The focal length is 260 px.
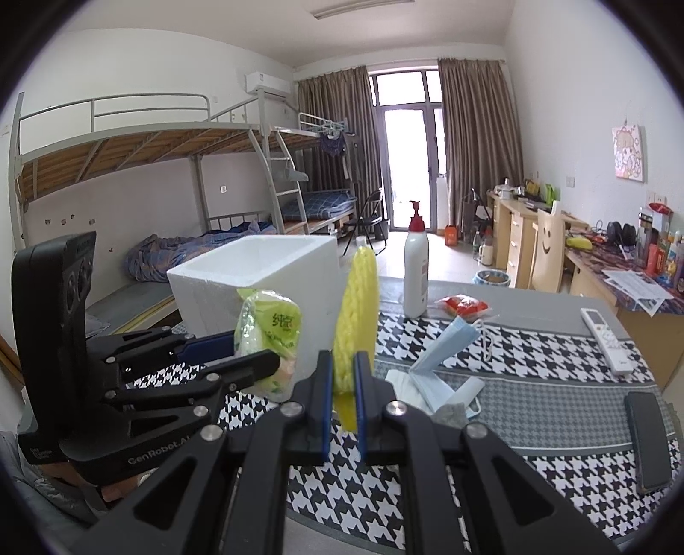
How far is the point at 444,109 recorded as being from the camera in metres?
2.804

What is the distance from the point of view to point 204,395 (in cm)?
11.3

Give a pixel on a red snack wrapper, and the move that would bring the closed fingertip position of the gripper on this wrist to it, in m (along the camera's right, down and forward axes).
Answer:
(464, 305), offset (0.210, -0.012, 0.289)

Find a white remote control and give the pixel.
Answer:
(605,340)

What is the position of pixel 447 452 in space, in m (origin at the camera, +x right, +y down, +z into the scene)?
(0.030, 0.046, 0.060)

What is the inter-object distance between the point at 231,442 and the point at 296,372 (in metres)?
0.250

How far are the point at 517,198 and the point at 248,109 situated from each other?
3.422 meters

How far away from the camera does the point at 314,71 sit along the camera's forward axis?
125.18 inches

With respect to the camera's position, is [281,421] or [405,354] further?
[405,354]

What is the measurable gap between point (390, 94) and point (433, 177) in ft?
4.974

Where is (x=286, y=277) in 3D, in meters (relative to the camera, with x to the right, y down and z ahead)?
(-0.058, -0.014, 0.268)

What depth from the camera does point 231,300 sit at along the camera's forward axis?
0.804ft

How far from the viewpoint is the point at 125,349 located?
13.6 cm

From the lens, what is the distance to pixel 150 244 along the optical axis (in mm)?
1732

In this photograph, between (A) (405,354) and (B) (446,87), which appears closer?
(A) (405,354)

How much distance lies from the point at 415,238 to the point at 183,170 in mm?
2709

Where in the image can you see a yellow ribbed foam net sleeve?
(355, 316)

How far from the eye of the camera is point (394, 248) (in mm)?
3319

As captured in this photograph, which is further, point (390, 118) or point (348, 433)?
point (390, 118)

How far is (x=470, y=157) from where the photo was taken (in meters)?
2.963
